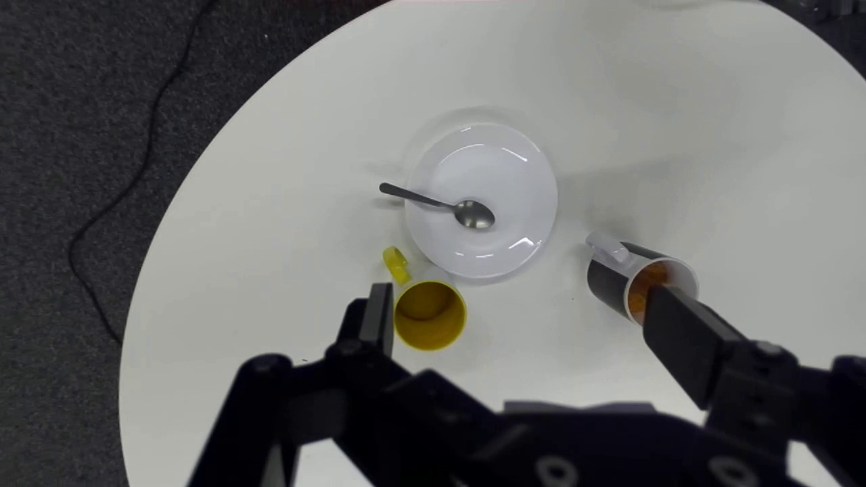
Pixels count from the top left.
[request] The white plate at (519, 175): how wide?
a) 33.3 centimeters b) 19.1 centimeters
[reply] b) 19.1 centimeters
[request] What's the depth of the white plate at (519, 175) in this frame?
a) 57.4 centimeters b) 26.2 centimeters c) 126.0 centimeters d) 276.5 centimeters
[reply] a) 57.4 centimeters
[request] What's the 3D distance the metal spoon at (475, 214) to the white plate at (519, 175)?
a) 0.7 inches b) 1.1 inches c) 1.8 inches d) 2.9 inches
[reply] d) 2.9 inches
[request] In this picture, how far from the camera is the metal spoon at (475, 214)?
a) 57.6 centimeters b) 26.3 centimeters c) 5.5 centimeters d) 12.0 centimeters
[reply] a) 57.6 centimeters
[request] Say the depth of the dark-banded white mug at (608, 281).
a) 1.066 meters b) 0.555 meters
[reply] b) 0.555 meters
